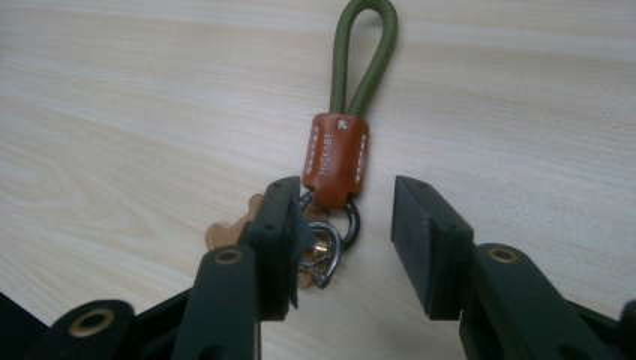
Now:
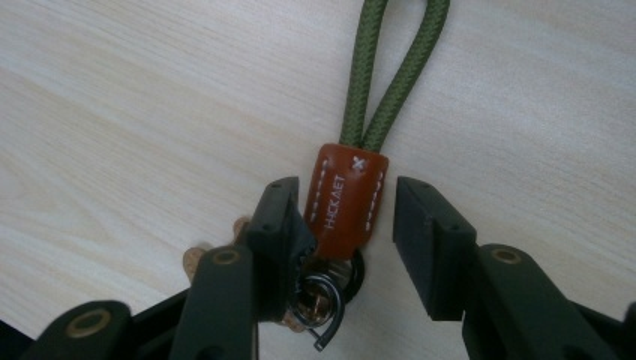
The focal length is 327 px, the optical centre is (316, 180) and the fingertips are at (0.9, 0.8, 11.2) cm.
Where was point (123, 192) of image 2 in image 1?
[165, 193]
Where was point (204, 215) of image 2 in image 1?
[226, 199]
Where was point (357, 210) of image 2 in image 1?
[347, 163]
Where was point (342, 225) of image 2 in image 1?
[334, 174]
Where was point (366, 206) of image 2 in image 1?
[354, 160]
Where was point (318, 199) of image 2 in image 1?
[313, 156]
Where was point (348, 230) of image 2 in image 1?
[340, 177]
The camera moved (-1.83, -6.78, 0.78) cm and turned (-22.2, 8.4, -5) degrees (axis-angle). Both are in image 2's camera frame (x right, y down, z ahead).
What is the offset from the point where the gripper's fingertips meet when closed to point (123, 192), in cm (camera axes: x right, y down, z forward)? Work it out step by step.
Match in image 1: (165, 193)
Lens distortion: small
Without the rotation = (165, 193) rotated by (22.2, -8.4, 5) degrees = (93, 38)
Disparity in y = 38 - 192 = -154 px
Pixels from centre = 38 - 180 = -142 px
Depth = (focal length * move down - pixels from centre * move ahead) / disparity = (327 * (-6.78) - (-142) * 0.78) / (-154) = (-2217.06 - (-110.76)) / (-154) = -2106.3 / (-154) = 13.7 cm
Right of the camera = (x - centre x) * depth / focal length = (123 - 316) * 13.7 / 327 = -8.1 cm
Down from the camera = (y - centre y) * depth / focal length = (192 - 180) * 13.7 / 327 = 0.5 cm
From the fingertips = (right, down, depth) - fingertips = (-8.1, 0.5, 13.7) - (0.9, 0.8, 11.2) = (-9.0, -0.3, 2.5) cm
Is that point where the fingertips would close? no
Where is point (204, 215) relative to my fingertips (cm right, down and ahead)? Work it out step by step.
Match in image 1: (226, 199)
Lens distortion: small
Without the rotation = (226, 199) rotated by (22.2, -8.4, 5) degrees = (168, 54)
Disparity in y = 54 - 215 = -161 px
Pixels from centre = 54 - 180 = -126 px
Depth = (focal length * move down - pixels from centre * move ahead) / disparity = (327 * (-6.78) - (-126) * 0.78) / (-161) = (-2217.06 - (-98.28)) / (-161) = -2118.78 / (-161) = 13.2 cm
Right of the camera = (x - centre x) * depth / focal length = (204 - 316) * 13.2 / 327 = -4.5 cm
Down from the camera = (y - centre y) * depth / focal length = (215 - 180) * 13.2 / 327 = 1.4 cm
From the fingertips = (right, down, depth) - fingertips = (-4.5, 1.4, 13.2) - (0.9, 0.8, 11.2) = (-5.4, 0.6, 2.0) cm
Is that point where the fingertips would close? no
